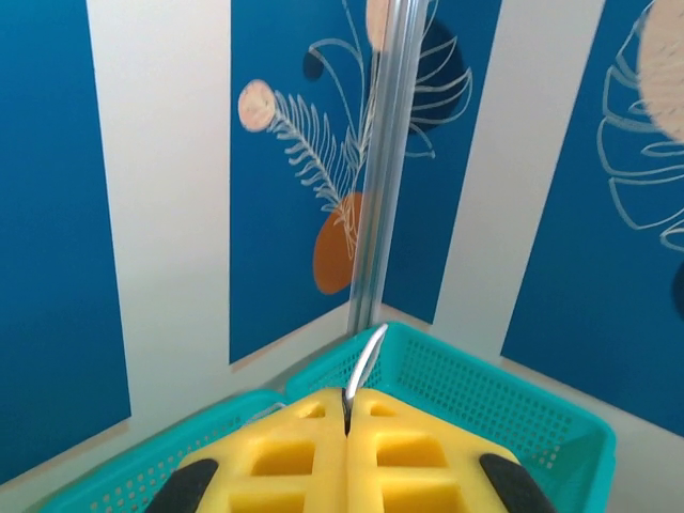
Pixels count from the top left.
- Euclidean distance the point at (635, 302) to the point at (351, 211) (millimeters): 381
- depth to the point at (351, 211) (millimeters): 633
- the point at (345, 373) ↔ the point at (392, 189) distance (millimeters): 286
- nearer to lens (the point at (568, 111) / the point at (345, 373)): point at (568, 111)
